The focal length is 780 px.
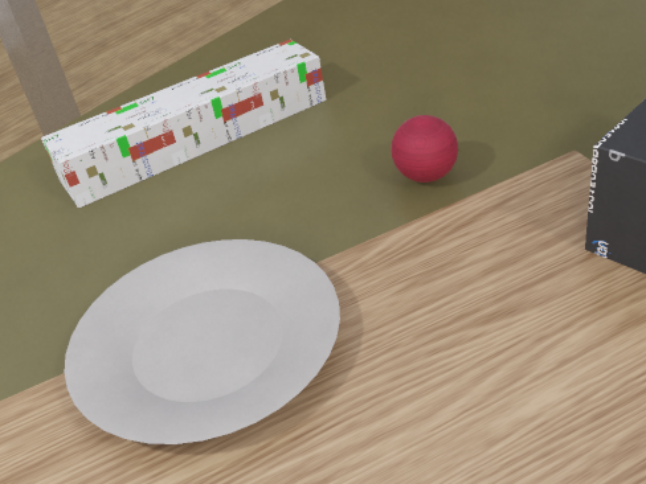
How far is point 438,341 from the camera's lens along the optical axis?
0.398 meters

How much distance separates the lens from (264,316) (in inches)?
16.77

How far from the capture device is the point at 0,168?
597 mm

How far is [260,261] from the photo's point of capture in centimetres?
45.1

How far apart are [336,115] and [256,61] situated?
0.073m

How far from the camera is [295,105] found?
0.593 meters

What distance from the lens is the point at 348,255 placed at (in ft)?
1.511

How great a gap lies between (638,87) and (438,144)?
18.4 centimetres

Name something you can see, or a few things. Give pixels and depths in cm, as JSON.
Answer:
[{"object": "plate", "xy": [201, 341], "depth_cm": 41.8}, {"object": "ball", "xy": [424, 148], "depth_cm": 47.6}]

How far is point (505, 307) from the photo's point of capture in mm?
410

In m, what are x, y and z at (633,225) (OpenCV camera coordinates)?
(0.161, -0.009, 0.400)

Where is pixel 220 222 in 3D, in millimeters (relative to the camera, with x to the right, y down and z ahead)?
(-66, -12, 505)

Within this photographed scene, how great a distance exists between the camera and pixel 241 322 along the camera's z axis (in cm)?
42.5
